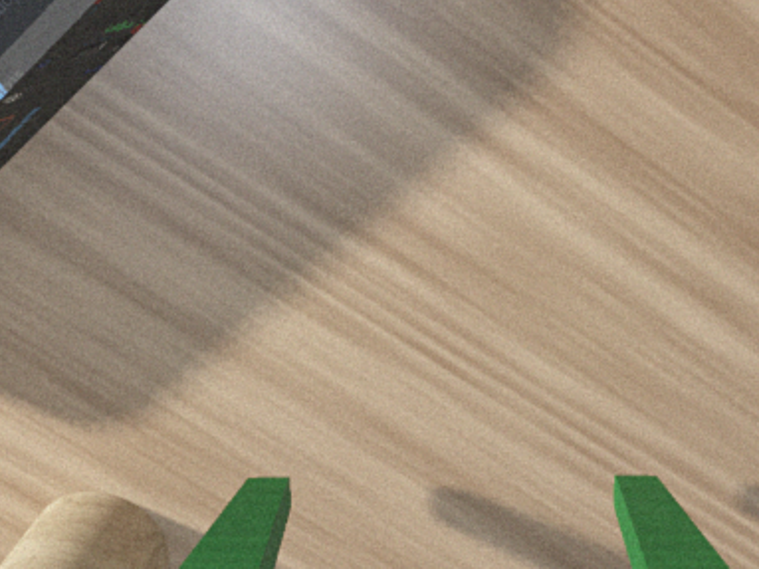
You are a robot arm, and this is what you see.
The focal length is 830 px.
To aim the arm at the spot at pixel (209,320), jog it 2.0 inches to the left and 1.1 inches up.
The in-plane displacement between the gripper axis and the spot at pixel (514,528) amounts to 0.6 inches to the right and 0.9 inches down.
